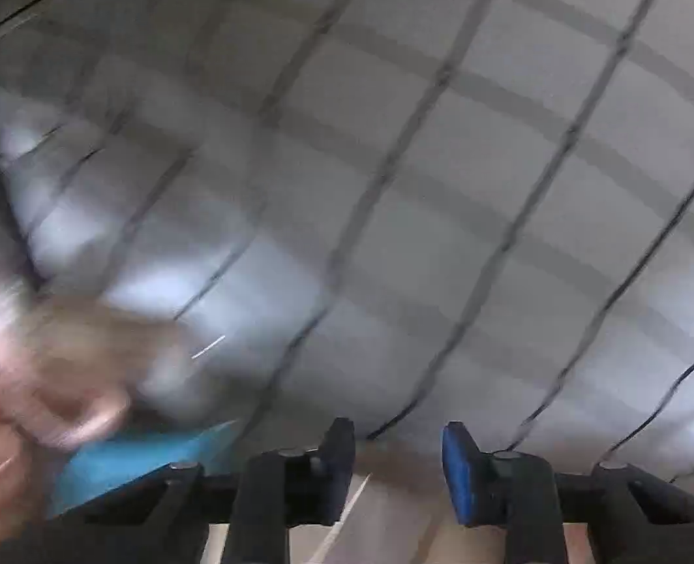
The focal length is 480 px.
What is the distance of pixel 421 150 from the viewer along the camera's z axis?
152 millimetres

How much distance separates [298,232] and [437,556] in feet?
0.47

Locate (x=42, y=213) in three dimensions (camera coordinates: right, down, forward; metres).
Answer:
(-0.151, -0.036, 0.203)

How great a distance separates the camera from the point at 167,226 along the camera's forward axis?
7.76 inches

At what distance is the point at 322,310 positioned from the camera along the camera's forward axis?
17.3 centimetres

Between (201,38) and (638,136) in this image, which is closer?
(638,136)

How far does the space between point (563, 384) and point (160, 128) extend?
0.638 ft

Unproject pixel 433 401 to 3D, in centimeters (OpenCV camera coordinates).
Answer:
(3.1, 4.3, 17.0)

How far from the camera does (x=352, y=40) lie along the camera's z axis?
0.15m

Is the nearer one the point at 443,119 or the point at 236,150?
the point at 443,119

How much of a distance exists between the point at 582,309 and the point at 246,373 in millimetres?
128

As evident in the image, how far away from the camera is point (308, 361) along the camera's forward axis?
0.583ft

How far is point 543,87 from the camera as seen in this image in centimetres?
13.1

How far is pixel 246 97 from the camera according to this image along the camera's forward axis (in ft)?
0.56

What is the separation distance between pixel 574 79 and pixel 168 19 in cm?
16.2

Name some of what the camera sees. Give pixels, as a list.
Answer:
- blue packet (146, 459)

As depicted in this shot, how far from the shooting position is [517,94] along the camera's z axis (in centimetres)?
13.6

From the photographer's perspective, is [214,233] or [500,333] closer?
[500,333]
